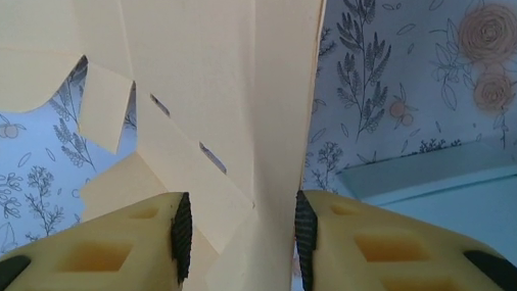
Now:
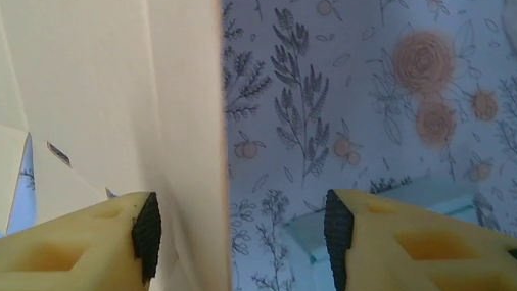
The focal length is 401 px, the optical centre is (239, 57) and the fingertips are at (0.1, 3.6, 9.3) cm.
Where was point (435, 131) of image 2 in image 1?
[492, 100]
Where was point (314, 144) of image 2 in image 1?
[371, 105]
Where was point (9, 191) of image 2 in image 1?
[117, 126]
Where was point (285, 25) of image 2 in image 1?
out of view
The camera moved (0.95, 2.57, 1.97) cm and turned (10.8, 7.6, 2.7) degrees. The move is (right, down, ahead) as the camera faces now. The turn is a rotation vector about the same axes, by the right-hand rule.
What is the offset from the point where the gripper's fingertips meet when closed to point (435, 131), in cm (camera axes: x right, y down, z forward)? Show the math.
Match in image 1: (492, 100)
Lens distortion: small
With the camera's turn undone = (492, 100) rotated by (-10.8, -7.6, -2.7) degrees = (433, 162)
Shift in y = 162 - 131 = 31 px
Pixels from centre = 162 - 57 = 105 px
Depth = (focal length * move down - pixels from centre * move ahead) / shift = (401 * 2.57 - 105 * 1.97) / 31 = (1030.57 - 206.85) / 31 = 823.72 / 31 = 26.6 cm
Right of the camera = (x - centre x) * depth / focal length = (435 - 239) * 26.6 / 401 = 13.0 cm
Down from the camera = (y - centre y) * depth / focal length = (131 - 57) * 26.6 / 401 = 4.9 cm
From the fingertips = (right, down, depth) - fingertips = (13.0, 4.9, 26.6) - (0.1, 3.6, 9.3) = (12.9, 1.3, 17.3) cm
Is that point where the fingertips would close? no
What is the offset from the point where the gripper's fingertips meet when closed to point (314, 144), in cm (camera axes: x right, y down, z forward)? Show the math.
Match in image 1: (371, 105)
Lens distortion: small
With the camera's turn undone = (371, 105) rotated by (-10.8, -7.6, -2.7) degrees = (322, 176)
Shift in y = 176 - 144 = 32 px
Pixels from centre = 176 - 57 = 119 px
Depth = (focal length * move down - pixels from centre * move ahead) / shift = (401 * 2.57 - 119 * 1.97) / 32 = (1030.57 - 234.43) / 32 = 796.14 / 32 = 24.9 cm
Right of the camera = (x - centre x) * depth / focal length = (314 - 239) * 24.9 / 401 = 4.7 cm
Down from the camera = (y - centre y) * depth / focal length = (144 - 57) * 24.9 / 401 = 5.4 cm
From the fingertips = (right, down, depth) - fingertips = (4.7, 5.4, 24.9) - (0.1, 3.6, 9.3) = (4.6, 1.8, 15.6) cm
Is that point where the fingertips would close? no
